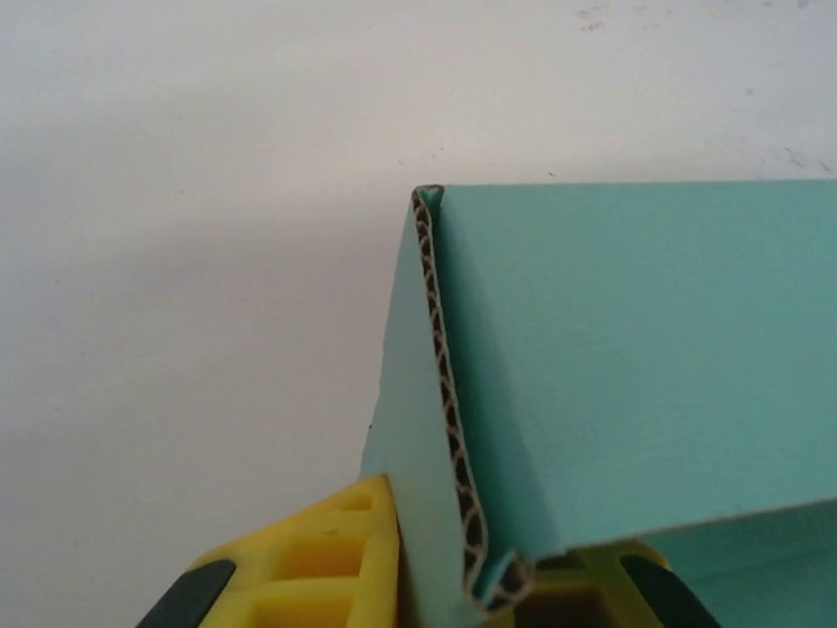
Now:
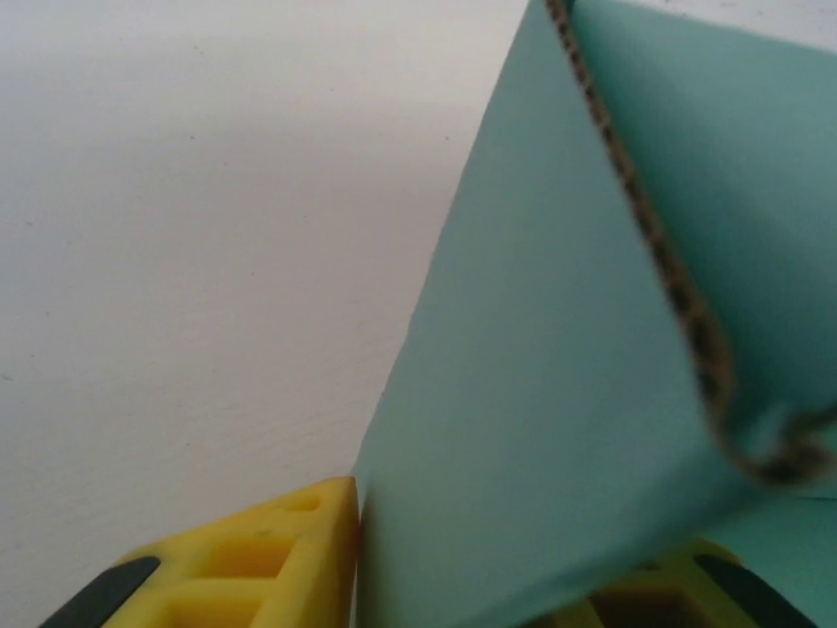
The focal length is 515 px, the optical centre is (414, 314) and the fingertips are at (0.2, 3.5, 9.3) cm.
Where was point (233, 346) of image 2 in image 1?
[241, 356]
